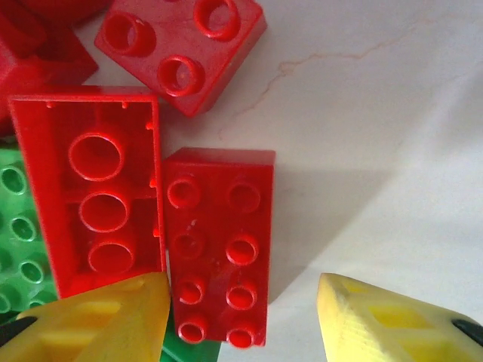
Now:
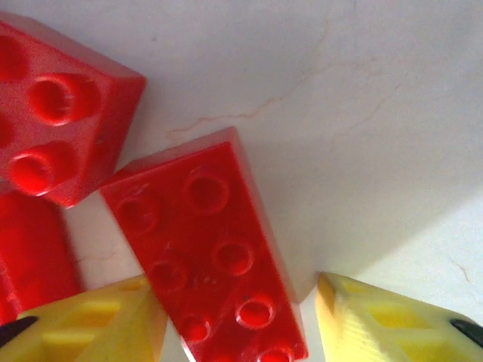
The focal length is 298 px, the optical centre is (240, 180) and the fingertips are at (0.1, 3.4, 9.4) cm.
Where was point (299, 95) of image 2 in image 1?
[407, 42]
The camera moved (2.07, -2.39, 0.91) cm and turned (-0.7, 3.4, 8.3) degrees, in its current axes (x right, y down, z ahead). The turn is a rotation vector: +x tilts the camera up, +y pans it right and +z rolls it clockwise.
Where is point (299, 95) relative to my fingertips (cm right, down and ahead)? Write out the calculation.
In image 1: (407, 42)
Lens distortion: small
Corrected for the turn = (407, 42) rotated by (0.7, -3.4, -8.3) degrees = (364, 21)
Parallax in y = 21 − 95 = -74 px
Pixels from centre = 21 − 180 = -159 px
Depth = (focal length × move down − pixels from centre × move ahead) / parallax = (298 × (-2.39) − (-159) × 0.91) / (-74) = (-712.22 − (-144.69)) / (-74) = -567.53 / (-74) = 7.7 cm
Right of the camera = (x − centre x) × depth / focal length = (299 − 240) × 7.7 / 298 = 1.5 cm
Down from the camera = (y − centre y) × depth / focal length = (95 − 180) × 7.7 / 298 = -2.2 cm
From the fingertips = (right, down, depth) − fingertips = (1.5, -2.2, 7.7) − (0.1, 3.4, 9.4) = (1.4, -5.6, -1.7) cm
Would the fingertips close on that exact spot? no
